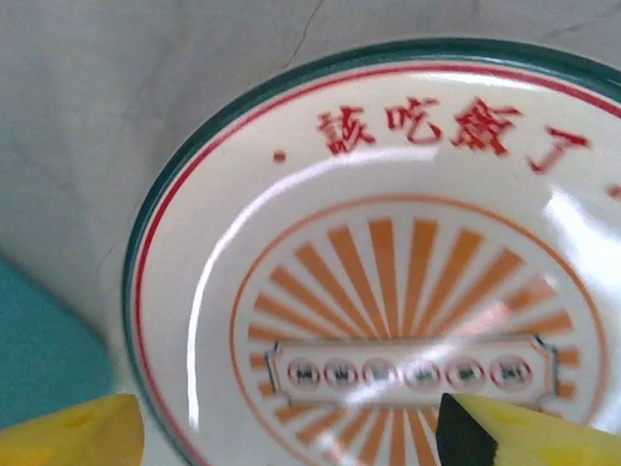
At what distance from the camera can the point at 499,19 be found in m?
0.11

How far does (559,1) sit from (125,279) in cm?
14.4

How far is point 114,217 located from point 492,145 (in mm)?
118

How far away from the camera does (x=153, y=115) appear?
138 mm

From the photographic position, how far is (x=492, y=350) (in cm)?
14.2

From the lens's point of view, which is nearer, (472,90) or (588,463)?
(588,463)

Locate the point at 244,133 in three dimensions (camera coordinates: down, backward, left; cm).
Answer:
(-2.7, -12.8, 1.8)

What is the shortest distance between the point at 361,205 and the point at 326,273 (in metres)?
0.02

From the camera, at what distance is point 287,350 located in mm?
156

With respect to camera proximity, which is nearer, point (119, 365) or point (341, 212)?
point (341, 212)

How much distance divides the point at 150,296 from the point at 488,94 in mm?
117

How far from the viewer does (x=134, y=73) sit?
13.5 centimetres

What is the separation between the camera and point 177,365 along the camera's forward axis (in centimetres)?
16.7

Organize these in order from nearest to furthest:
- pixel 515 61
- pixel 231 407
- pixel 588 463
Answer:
pixel 588 463 < pixel 515 61 < pixel 231 407

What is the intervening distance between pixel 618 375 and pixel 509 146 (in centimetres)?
7.5

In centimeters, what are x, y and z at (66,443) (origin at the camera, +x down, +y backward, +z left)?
(3.2, -6.8, 3.7)

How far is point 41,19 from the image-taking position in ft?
0.44

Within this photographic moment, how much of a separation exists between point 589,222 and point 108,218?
14.3cm

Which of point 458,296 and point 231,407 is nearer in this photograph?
point 458,296

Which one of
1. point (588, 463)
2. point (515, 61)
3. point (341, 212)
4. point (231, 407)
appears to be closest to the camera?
point (588, 463)

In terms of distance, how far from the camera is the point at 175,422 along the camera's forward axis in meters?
0.17

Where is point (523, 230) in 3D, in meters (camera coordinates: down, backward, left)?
(-0.001, -0.125, -0.055)

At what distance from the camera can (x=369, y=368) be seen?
0.15 m
